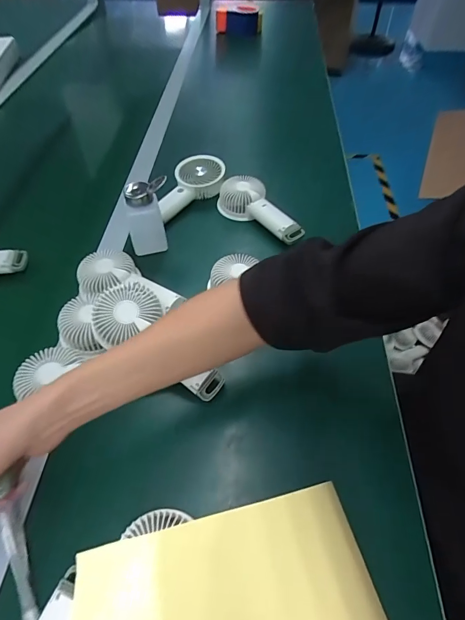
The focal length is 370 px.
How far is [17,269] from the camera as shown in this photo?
1.834 ft

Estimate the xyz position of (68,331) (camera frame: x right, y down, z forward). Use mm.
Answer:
(-207, 27, 461)

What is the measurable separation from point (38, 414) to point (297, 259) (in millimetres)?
263

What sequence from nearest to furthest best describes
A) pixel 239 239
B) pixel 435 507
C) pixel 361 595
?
1. pixel 361 595
2. pixel 435 507
3. pixel 239 239

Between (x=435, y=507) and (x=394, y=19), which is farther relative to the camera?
(x=394, y=19)

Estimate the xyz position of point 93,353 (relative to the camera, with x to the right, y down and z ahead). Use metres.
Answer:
(-0.177, 0.055, 0.469)

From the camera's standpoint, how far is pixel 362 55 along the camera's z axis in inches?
71.88

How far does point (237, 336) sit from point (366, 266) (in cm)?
13.7

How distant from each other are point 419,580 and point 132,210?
1.766 ft

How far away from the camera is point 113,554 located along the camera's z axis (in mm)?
232

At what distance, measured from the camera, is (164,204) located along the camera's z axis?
0.64 metres

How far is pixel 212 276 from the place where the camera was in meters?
0.53

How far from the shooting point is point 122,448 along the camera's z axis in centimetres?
48.3

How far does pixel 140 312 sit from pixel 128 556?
10.19 inches

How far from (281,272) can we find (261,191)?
332 millimetres

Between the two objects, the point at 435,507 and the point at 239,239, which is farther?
the point at 239,239

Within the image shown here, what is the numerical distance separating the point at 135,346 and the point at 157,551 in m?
0.17

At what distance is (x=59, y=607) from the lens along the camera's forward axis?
307 mm

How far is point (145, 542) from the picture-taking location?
238 millimetres

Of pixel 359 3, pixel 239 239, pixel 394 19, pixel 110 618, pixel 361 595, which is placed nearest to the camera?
pixel 110 618

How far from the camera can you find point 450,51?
1754 mm

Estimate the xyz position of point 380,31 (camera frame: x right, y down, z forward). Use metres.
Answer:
(0.720, -1.358, 1.792)

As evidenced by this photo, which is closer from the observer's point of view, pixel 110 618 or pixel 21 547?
pixel 110 618
